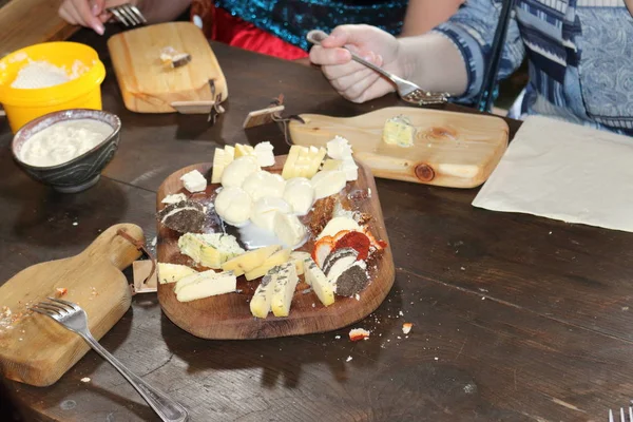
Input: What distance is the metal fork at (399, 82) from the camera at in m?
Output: 1.56 meters
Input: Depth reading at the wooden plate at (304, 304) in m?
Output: 1.20 meters
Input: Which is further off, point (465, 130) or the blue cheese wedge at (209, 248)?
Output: point (465, 130)
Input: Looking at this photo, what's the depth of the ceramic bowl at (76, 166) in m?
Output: 1.35 meters
